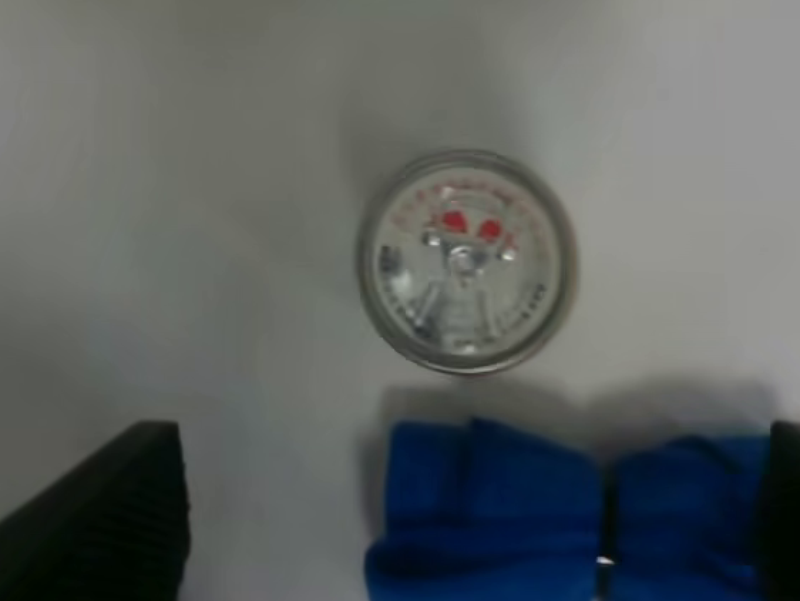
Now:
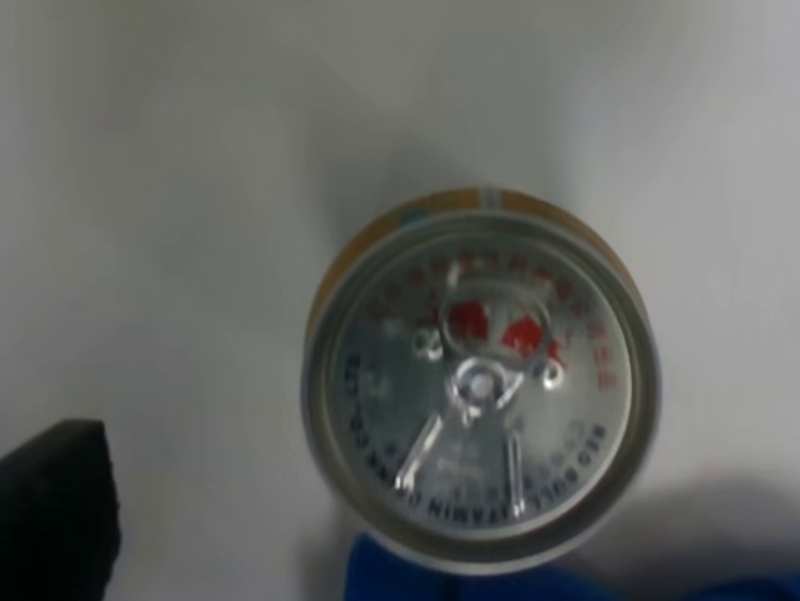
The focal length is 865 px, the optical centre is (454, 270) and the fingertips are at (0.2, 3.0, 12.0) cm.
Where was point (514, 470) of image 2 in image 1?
[489, 313]
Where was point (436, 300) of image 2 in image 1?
[434, 210]
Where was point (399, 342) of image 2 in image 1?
[412, 237]
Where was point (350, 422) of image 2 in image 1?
[385, 287]
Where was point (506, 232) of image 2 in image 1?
[475, 166]
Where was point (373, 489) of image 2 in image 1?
[402, 327]
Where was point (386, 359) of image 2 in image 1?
[405, 248]
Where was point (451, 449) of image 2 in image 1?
[449, 301]
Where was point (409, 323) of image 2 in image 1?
[418, 226]
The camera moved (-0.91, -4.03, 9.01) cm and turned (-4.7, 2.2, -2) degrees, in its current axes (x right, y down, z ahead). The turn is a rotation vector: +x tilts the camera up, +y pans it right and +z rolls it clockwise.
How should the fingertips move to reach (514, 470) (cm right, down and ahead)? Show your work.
In image 1: (489, 313)
Lens distortion: small
Corrected for the turn = (489, 313) rotated by (4.7, -2.2, 2) degrees = (455, 243)
Shift in y = 243 - 470 = -227 px
Pixels from centre = 243 - 270 = -27 px
Depth = (focal length · move down - pixels from centre · move ahead) / shift = (865 · (-4.03) - (-27) · 9.01) / (-227) = (-3485.95 - (-243.27)) / (-227) = -3242.68 / (-227) = 14.3 cm
Right of the camera = (x - centre x) · depth / focal length = (514 - 454) · 14.3 / 865 = 1.0 cm
Down from the camera = (y - centre y) · depth / focal length = (470 - 270) · 14.3 / 865 = 3.3 cm
Offset = (right, down, depth) - fingertips = (1.0, 3.3, 14.3) - (0.2, 3.0, 12.0) = (0.8, 0.3, 2.3) cm
Between the fingers? no
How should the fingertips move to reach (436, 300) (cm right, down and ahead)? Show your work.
In image 1: (434, 210)
Lens distortion: small
Corrected for the turn = (434, 210) rotated by (4.7, -2.2, 2) degrees = (404, 137)
Shift in y = 137 - 300 = -163 px
Pixels from centre = 137 - 270 = -133 px
Depth = (focal length · move down - pixels from centre · move ahead) / shift = (865 · (-4.03) - (-133) · 9.01) / (-163) = (-3485.95 - (-1198.33)) / (-163) = -2287.62 / (-163) = 14.0 cm
Right of the camera = (x - centre x) · depth / focal length = (436 - 454) · 14.0 / 865 = -0.3 cm
Down from the camera = (y - centre y) · depth / focal length = (300 - 270) · 14.0 / 865 = 0.5 cm
Offset = (right, down, depth) - fingertips = (-0.3, 0.5, 14.0) - (0.2, 3.0, 12.0) = (-0.5, -2.5, 2.0) cm
Between the fingers? no
